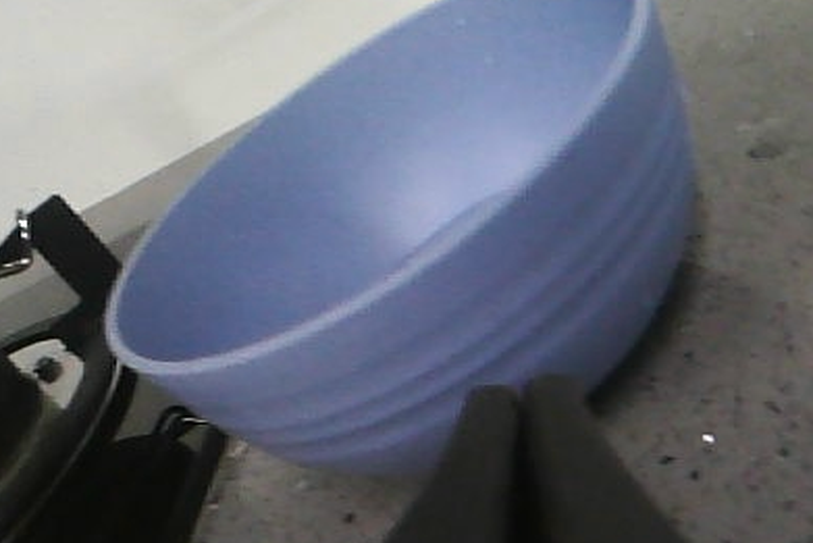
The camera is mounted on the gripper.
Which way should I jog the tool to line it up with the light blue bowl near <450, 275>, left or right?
Left.
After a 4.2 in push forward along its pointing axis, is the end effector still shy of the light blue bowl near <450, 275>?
No.
